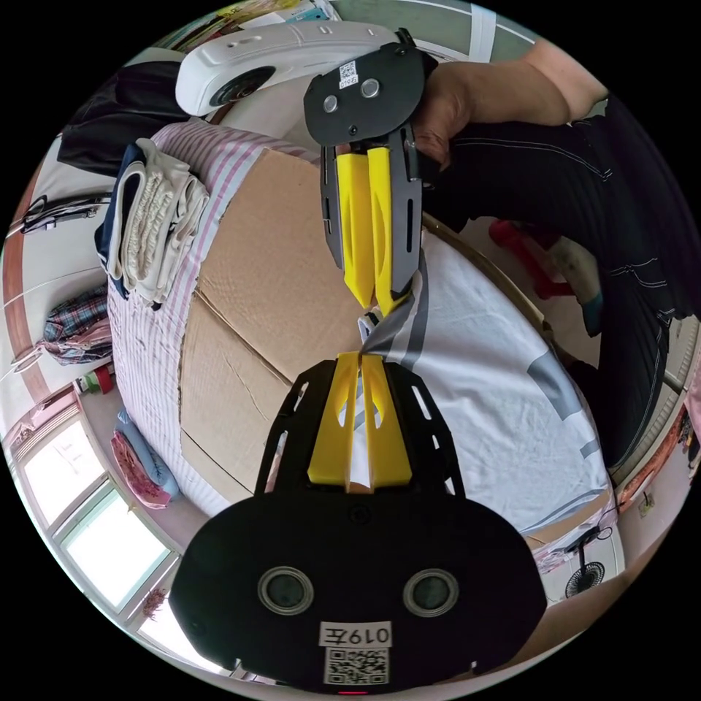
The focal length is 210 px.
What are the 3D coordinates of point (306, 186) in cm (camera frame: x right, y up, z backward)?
(-6.5, 23.5, -22.2)

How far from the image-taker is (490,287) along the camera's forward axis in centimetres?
19.9

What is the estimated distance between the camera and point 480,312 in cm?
21.1

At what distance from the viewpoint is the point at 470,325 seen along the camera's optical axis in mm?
219

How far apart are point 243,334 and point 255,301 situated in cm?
6.7

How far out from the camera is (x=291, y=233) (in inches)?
9.85

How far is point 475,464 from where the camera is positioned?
292 millimetres

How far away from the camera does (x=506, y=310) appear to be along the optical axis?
0.201 metres

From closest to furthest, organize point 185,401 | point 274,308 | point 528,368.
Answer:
1. point 528,368
2. point 274,308
3. point 185,401

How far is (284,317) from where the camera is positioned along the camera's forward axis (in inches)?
11.61

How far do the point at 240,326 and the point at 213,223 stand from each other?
0.216 meters

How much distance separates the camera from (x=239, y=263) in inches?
11.24

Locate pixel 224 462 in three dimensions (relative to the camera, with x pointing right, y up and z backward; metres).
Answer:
(-0.435, -0.357, -0.556)

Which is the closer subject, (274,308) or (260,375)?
(274,308)

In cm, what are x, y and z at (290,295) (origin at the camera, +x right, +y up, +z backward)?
(-9.2, 8.8, -28.1)

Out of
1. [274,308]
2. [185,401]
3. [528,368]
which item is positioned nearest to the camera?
[528,368]

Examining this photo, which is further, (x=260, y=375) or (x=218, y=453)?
(x=218, y=453)

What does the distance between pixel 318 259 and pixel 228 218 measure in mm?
196

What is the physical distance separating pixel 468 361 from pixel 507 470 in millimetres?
252

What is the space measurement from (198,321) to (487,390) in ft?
1.734

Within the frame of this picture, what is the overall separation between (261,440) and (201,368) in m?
0.219

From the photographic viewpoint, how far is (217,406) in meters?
0.432

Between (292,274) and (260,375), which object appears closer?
(292,274)
